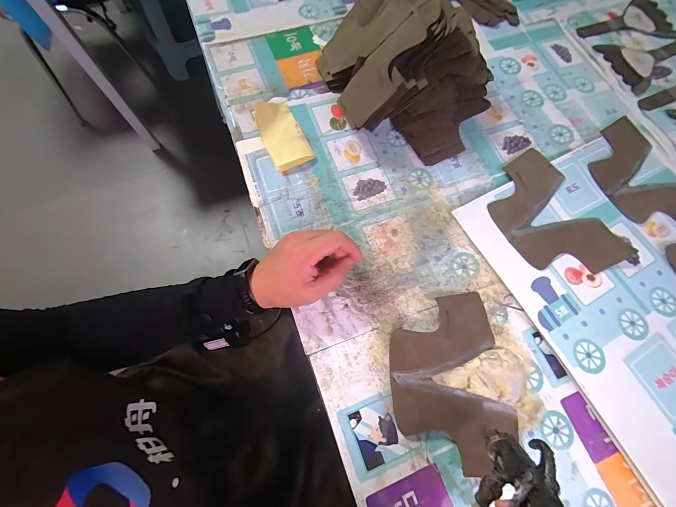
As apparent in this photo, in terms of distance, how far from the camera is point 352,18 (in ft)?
1.697

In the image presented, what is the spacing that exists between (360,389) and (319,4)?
2.408 feet

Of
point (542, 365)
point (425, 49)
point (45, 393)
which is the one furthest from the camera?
point (425, 49)

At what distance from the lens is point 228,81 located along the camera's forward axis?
21.08 inches

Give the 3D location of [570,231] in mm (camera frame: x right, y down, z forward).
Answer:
(333, -31, 430)

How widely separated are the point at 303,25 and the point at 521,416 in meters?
0.753

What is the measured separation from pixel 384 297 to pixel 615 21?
77.4cm

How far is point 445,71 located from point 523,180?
0.201 meters

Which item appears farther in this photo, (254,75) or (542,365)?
(254,75)

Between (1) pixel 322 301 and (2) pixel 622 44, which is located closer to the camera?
(1) pixel 322 301

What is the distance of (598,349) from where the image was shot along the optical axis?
37.1cm

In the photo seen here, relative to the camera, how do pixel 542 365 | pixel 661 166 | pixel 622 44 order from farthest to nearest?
pixel 622 44
pixel 661 166
pixel 542 365

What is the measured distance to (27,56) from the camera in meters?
1.211

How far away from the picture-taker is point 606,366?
14.36 inches

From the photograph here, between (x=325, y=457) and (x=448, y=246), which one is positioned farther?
(x=325, y=457)

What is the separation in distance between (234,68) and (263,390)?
1.920 ft

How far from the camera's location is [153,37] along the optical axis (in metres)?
1.658

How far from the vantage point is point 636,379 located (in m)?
0.363

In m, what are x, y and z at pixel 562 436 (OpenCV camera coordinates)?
(0.263, 0.215, 0.352)

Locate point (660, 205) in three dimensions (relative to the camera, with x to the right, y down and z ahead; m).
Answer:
(0.497, -0.074, 0.462)

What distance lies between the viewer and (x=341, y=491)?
0.493 meters

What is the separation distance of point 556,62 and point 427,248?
0.482m

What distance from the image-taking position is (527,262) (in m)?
0.411
